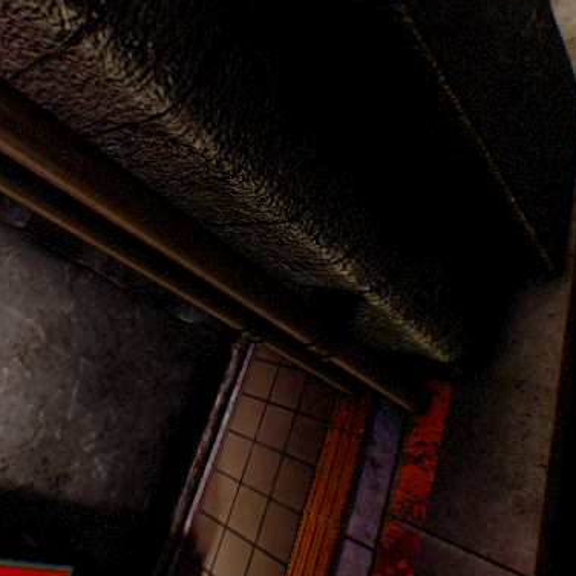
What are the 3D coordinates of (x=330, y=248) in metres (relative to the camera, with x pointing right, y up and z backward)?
(0.20, 0.21, -2.48)

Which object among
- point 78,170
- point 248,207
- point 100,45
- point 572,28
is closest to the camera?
point 100,45

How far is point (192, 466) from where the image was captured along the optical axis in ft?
15.1

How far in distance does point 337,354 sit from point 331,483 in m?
1.45

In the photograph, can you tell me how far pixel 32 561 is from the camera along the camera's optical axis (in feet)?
9.88

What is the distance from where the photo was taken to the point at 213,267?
2165 millimetres

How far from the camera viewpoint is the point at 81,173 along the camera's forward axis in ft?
5.40

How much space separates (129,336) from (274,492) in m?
1.72

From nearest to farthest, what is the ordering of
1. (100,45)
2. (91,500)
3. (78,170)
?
(100,45) → (78,170) → (91,500)

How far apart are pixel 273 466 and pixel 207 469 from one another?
0.74 meters

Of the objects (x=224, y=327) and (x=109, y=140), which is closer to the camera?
(x=109, y=140)

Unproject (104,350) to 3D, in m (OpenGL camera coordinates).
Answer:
(-1.50, -0.49, -3.95)

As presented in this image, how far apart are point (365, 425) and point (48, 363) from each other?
2.43 meters

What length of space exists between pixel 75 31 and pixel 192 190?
95 cm

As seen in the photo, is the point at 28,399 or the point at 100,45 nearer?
the point at 100,45

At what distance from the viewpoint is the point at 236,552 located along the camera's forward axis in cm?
417

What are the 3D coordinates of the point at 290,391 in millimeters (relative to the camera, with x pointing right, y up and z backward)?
(-7, -881, -4505)

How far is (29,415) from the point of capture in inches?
140

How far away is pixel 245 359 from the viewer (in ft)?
16.3

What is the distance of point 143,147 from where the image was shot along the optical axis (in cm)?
200

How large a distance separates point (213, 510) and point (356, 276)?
281 centimetres

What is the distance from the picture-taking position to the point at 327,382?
13.1 ft

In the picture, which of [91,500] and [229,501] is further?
[229,501]
